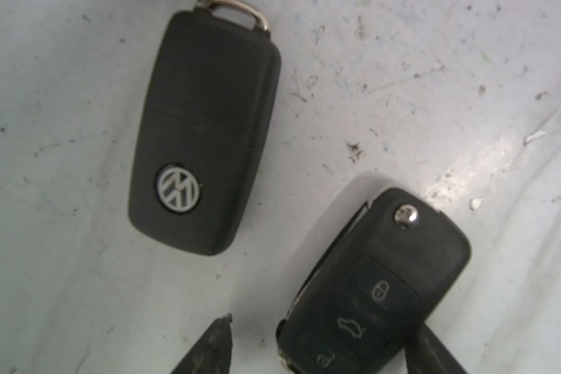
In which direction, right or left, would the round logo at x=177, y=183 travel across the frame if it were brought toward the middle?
right
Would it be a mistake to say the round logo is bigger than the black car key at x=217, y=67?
yes
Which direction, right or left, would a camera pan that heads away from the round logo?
right
